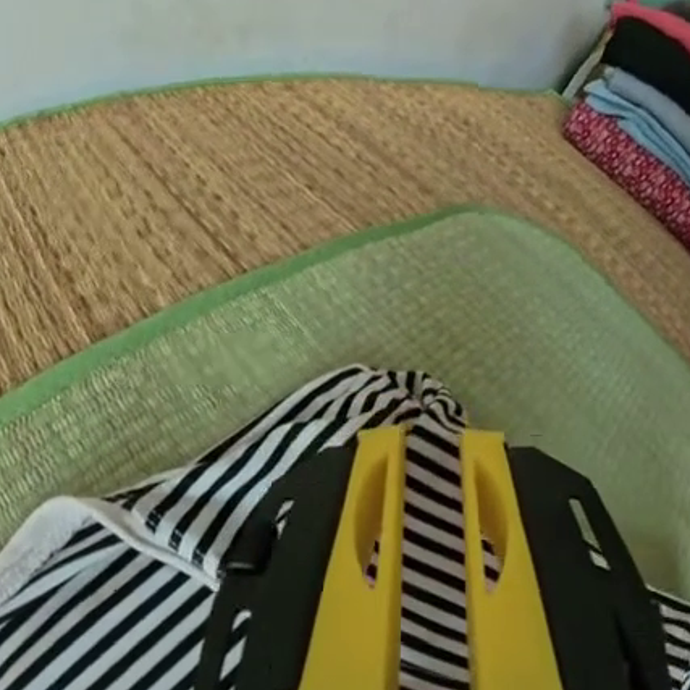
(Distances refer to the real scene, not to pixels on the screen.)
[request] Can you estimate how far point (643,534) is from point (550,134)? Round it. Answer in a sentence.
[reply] Measured point to point, point (550,134) and point (643,534) are 76 cm apart.
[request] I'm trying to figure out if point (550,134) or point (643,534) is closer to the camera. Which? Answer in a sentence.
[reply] Of the two, point (550,134) and point (643,534), the one nearest the camera is point (643,534).
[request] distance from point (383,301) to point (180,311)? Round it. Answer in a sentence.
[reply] A string stretched from point (383,301) to point (180,311) would measure 14 cm.
